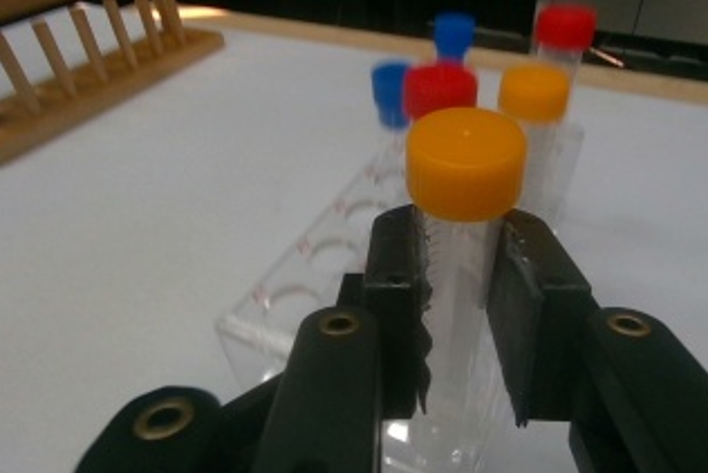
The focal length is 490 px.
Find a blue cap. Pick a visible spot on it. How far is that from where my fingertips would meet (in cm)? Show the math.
Where the fingertips would meet: pixel (445, 261), depth ≈ 11.2 cm
Blue cap: pixel (388, 72), depth ≈ 16.1 cm
Ahead = object depth − fingertip depth = 16.1 − 11.2 = 4.9 cm
Right of the fingertips ≈ -1.5 cm
Down from the fingertips ≈ -5.9 cm
Distance = √(ahead² + right² + down²) = √(4.9² + (-1.5)² + (-5.9)²) = 7.8 cm
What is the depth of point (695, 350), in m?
0.217
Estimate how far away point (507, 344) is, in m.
0.087
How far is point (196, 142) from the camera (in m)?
0.354
